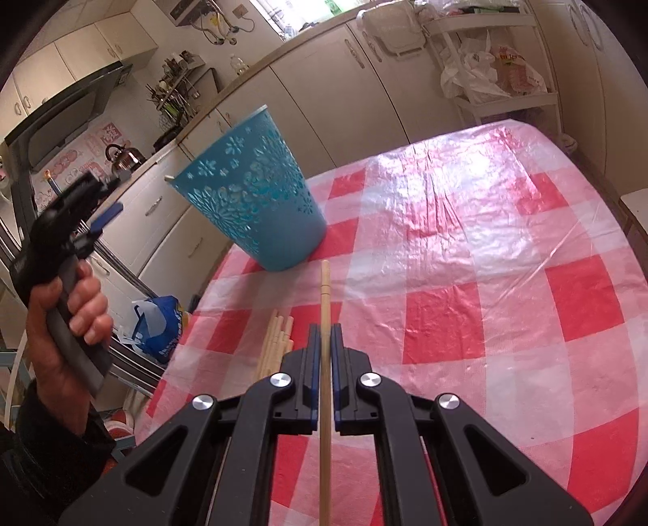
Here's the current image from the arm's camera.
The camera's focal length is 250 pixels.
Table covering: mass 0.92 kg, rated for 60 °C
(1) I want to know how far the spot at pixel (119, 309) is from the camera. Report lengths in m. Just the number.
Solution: 0.825
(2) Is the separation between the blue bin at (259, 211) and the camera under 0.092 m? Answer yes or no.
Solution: No.
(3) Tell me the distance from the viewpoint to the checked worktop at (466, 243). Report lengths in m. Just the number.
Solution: 0.178
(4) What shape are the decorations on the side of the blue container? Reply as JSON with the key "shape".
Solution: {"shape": "flower"}
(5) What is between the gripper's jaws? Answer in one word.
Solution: Stick
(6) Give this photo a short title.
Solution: Gripper at a kitchen table
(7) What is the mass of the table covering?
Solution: 0.92 kg
